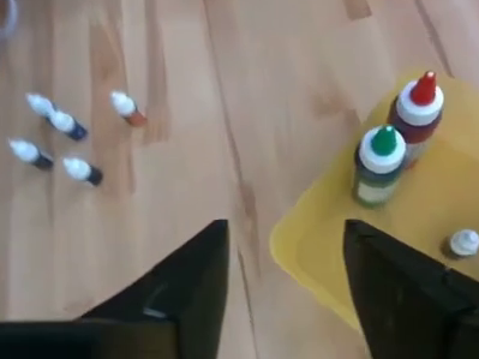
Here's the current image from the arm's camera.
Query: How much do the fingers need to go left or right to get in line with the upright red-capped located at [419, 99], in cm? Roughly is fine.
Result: Right by 9 cm
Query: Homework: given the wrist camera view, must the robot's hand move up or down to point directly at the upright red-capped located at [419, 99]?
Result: Up
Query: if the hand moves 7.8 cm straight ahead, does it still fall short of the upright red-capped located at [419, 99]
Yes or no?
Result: Yes
